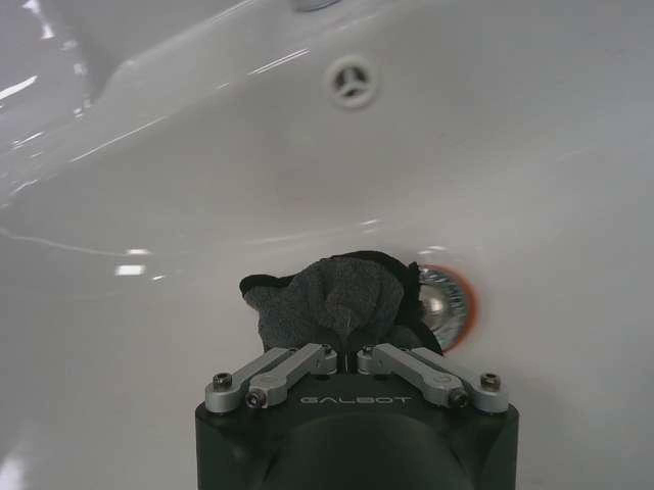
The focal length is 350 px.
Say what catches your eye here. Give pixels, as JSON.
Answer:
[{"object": "dark grey towel", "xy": [329, 294]}, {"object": "round drain", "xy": [447, 306]}]

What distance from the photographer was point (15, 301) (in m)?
0.279

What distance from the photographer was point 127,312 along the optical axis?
0.295 meters

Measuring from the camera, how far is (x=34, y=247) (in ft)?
0.901

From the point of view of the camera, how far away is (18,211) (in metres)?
0.262

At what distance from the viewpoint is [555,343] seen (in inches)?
9.00

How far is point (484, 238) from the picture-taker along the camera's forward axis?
249 millimetres

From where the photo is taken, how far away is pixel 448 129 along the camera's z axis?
0.750 feet

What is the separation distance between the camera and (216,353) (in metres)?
0.289

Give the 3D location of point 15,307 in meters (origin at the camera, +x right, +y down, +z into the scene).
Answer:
(-0.249, 0.051, 0.279)

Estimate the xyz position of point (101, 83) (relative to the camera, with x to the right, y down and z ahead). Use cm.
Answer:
(-17.2, -12.5, 26.8)
